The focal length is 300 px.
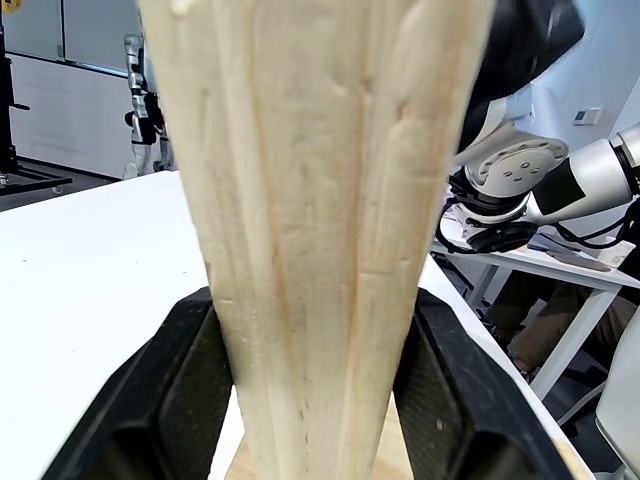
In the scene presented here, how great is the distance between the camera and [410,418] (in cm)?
7.2

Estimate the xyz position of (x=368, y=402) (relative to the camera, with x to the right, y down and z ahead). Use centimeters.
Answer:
(1.2, 3.5, 7.6)

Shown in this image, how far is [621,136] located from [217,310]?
0.40m

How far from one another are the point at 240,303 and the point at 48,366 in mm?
255

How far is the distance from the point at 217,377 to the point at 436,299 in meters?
0.06

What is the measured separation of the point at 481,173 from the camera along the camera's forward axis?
26.3cm

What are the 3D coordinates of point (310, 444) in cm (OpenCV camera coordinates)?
(-0.3, 5.2, 8.6)

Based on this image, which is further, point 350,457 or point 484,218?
point 484,218

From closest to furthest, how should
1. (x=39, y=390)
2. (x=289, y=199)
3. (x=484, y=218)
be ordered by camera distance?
(x=289, y=199)
(x=39, y=390)
(x=484, y=218)

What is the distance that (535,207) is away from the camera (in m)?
0.33

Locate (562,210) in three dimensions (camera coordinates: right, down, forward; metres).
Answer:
(0.252, -0.054, 0.316)

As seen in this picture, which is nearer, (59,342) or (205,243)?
(205,243)

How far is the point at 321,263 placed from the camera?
0.182 ft

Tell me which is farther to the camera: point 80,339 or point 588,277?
point 588,277

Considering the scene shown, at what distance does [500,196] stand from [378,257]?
0.28 meters

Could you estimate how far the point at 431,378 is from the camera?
5.9cm

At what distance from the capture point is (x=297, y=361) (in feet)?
0.23

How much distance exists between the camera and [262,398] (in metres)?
0.08

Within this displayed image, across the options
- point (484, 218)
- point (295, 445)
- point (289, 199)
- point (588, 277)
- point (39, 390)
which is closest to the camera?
point (289, 199)

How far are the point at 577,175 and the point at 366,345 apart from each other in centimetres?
35.3

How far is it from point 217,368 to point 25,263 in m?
0.38

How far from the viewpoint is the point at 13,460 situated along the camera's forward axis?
0.17m

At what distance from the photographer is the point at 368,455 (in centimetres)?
8.9
